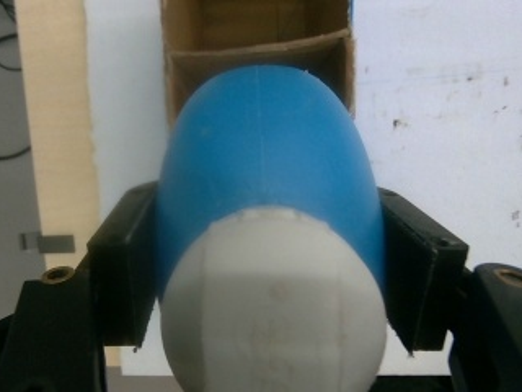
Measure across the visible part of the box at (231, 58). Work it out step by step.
Actual span ≈ 9.7 cm
Opposite edges: (166, 62), (353, 51)
Apparent span = √((353 − 166)² + (62 − 51)²) = 187 px
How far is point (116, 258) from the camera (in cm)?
7.2
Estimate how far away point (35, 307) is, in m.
0.061
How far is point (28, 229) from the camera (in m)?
1.078
